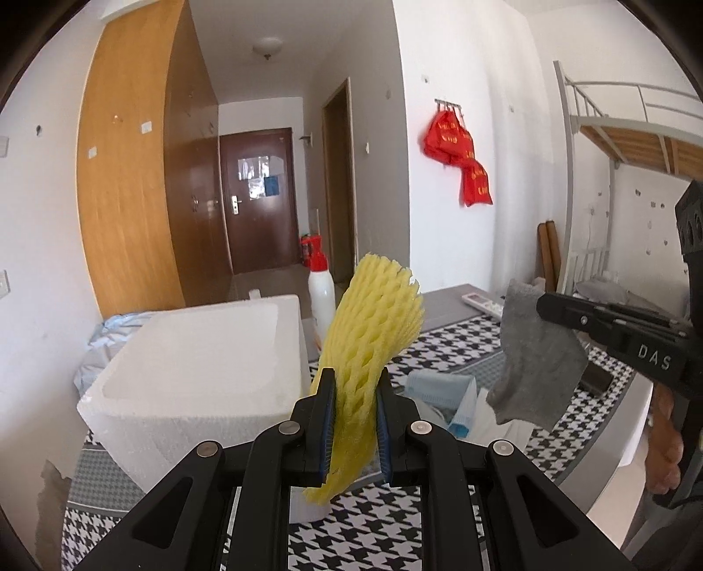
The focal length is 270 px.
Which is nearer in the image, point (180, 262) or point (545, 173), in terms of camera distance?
point (180, 262)

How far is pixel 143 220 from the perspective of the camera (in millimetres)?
1002

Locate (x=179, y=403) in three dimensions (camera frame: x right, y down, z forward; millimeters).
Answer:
(-104, 58, 129)

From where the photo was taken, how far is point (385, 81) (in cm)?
123.1

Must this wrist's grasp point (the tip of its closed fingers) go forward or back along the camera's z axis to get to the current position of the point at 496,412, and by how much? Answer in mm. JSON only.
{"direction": "forward", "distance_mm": 61}

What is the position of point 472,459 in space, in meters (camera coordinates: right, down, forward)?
(0.036, 0.046, 0.067)

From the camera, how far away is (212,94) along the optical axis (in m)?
2.11

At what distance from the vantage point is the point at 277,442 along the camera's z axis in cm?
7.0

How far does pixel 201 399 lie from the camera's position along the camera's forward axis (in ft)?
0.44

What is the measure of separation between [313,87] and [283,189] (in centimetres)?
151.0

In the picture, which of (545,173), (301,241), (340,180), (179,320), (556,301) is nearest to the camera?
(556,301)

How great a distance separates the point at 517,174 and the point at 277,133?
10.162 feet

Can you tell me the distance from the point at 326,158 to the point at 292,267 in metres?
1.74

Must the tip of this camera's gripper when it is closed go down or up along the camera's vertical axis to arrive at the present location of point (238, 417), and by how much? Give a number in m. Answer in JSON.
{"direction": "down", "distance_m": 0.024}

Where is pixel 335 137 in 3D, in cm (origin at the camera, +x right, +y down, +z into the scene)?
(-18.8, -173.2, 240.4)

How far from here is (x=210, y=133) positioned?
223.5 centimetres

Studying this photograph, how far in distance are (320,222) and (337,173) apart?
2.414ft

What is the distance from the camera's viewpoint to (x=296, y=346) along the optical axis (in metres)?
0.19

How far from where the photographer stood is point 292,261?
388.4 centimetres

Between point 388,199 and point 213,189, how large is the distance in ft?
6.93

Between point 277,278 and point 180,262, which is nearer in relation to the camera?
point 180,262

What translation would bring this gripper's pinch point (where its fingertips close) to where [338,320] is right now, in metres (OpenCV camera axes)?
(-0.007, -0.028, -0.006)

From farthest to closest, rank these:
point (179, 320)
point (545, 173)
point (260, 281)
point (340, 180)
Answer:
point (260, 281) → point (340, 180) → point (545, 173) → point (179, 320)

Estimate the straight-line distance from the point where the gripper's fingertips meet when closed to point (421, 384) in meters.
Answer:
0.23

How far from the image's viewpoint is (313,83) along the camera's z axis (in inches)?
97.42

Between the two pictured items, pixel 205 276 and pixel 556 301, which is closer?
pixel 556 301

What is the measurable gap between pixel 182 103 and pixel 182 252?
1.01m
